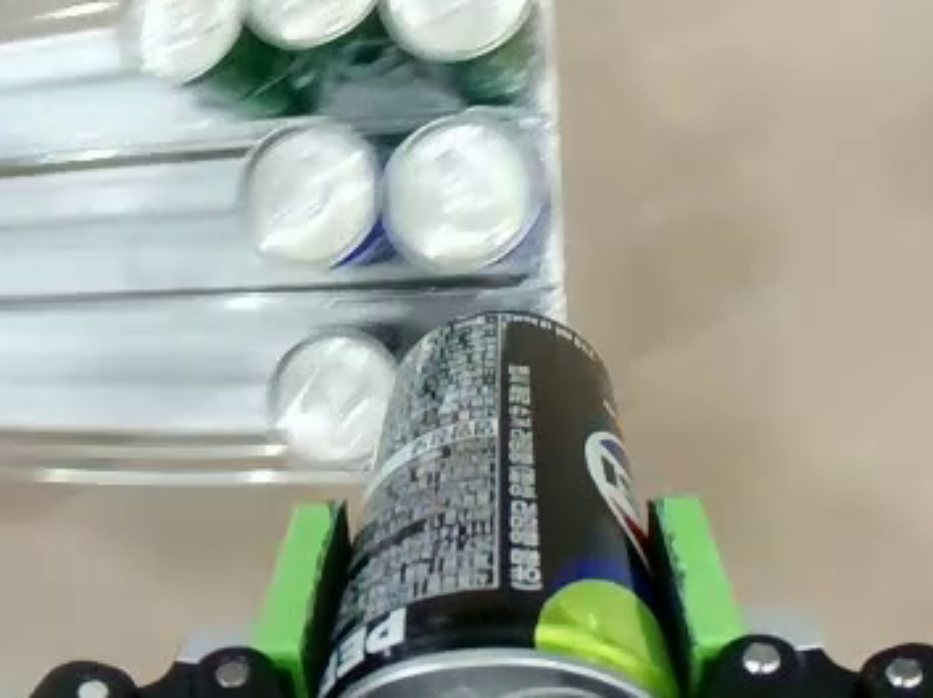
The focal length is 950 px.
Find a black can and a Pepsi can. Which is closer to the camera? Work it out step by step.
Black can: at (336, 393), depth ≈ 34.1 cm
Pepsi can: at (494, 456), depth ≈ 14.2 cm
Depths: 14.2 < 34.1
Closer to the camera: Pepsi can
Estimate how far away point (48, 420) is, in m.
0.48
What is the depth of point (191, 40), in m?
0.33
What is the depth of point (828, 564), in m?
0.45
